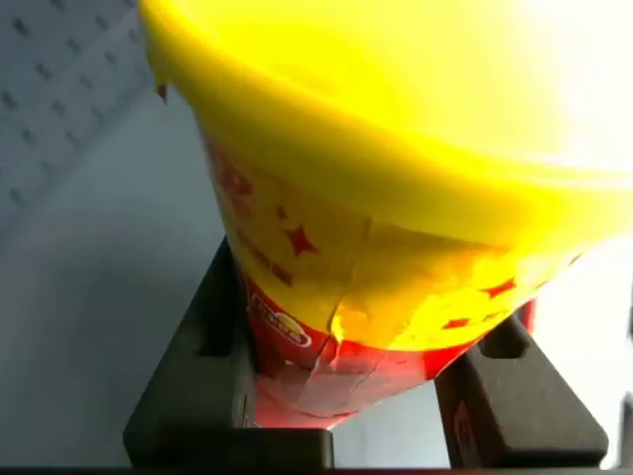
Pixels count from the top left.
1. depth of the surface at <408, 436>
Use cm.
20.6
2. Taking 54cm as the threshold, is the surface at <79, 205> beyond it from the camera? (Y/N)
N
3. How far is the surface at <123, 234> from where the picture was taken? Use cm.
23.7
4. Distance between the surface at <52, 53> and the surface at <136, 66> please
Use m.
0.075
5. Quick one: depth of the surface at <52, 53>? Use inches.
9.0
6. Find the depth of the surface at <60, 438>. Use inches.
7.4
